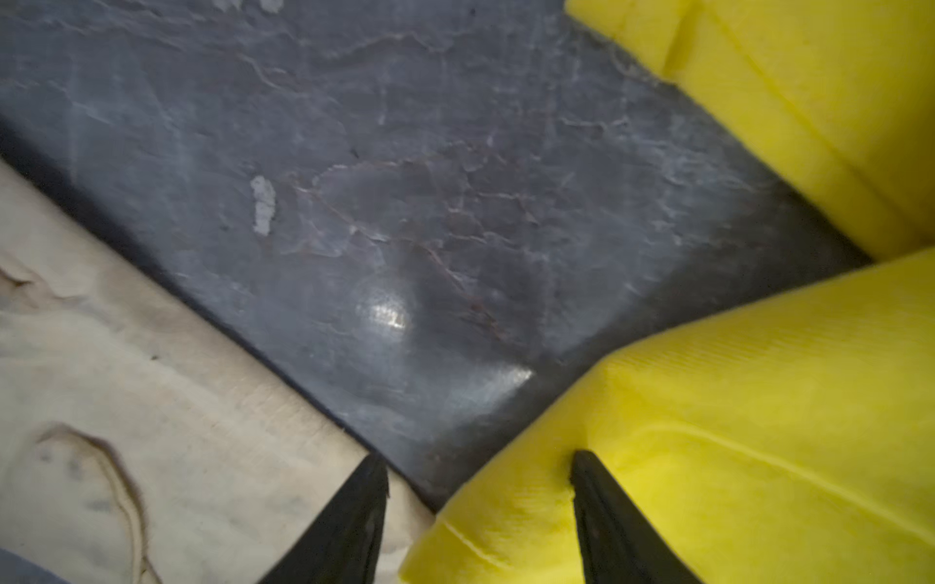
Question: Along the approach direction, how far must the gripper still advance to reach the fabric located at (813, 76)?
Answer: Still 2.2 centimetres.

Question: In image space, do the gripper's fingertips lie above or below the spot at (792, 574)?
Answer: The gripper's fingertips appear above the spot at (792, 574) in the photo.

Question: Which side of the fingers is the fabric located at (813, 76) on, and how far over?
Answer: About 7.6 centimetres right, I think.

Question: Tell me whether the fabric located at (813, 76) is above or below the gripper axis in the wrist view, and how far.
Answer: Approximately 9.5 centimetres up.

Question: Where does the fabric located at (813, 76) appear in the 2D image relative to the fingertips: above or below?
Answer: In the 2D image, the fabric located at (813, 76) is above the fingertips.

